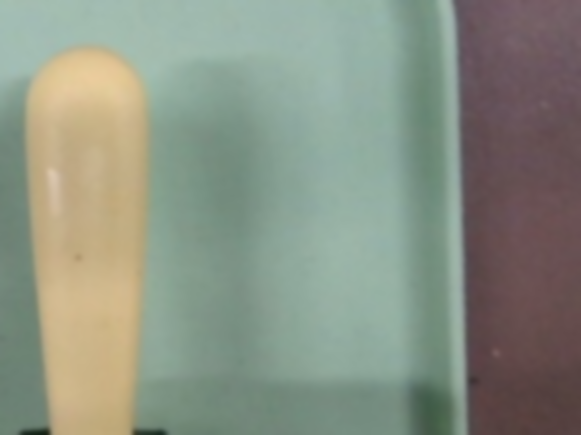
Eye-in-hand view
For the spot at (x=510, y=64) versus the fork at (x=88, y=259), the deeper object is the spot at (x=510, y=64).
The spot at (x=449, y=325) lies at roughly 183 mm from the camera.
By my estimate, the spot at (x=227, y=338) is 186 mm from the camera.
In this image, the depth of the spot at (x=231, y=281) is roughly 184 mm.
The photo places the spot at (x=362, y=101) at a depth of 182 mm.
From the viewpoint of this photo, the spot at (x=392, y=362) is 190 mm away.
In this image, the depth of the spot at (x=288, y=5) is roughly 178 mm.
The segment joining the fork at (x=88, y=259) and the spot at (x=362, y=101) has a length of 78 mm.
